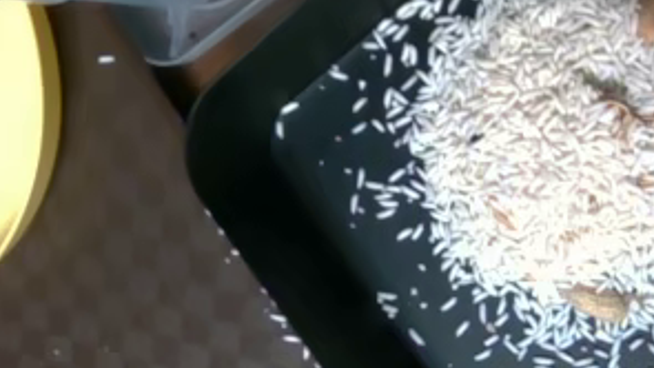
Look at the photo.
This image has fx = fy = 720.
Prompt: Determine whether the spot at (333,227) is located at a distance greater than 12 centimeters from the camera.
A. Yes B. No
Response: A

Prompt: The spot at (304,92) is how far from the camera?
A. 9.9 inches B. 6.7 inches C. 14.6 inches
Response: A

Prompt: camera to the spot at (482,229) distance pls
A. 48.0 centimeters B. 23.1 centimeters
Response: B

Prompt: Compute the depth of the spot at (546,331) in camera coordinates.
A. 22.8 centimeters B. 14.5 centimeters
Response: A

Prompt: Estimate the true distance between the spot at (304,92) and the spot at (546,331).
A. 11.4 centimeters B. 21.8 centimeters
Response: A

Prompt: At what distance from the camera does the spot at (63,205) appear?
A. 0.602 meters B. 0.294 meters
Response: B

